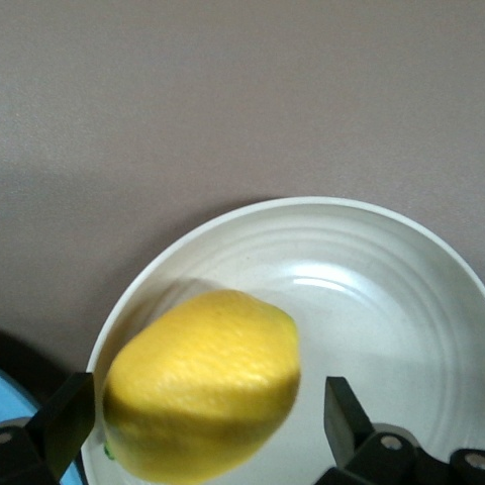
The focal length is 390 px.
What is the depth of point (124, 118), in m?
0.176
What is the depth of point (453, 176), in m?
0.193
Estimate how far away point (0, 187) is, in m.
0.174
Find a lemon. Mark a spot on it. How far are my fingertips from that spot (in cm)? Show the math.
Where the fingertips would meet: at (209, 394), depth ≈ 16.4 cm
Lemon: at (202, 383), depth ≈ 12.3 cm
Forward = object depth − fingertip depth = 12.3 − 16.4 = -4.1 cm
Right of the fingertips ≈ 0.0 cm
Down from the fingertips ≈ -1.9 cm
Total distance = √(forward² + right² + down²) = √((-4.1)² + 0.0² + (-1.9)²) = 4.5 cm
